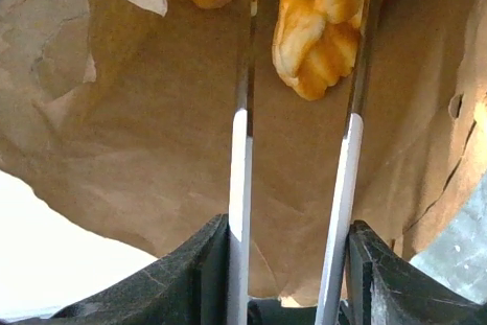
### fingertips to the brown paper at (100,100), forward component along the gripper's axis only (centimetres)? Spell it out.
Seven centimetres.

### On which side, left or right, of the fingers is the brown paper at (100,100)?
Left.

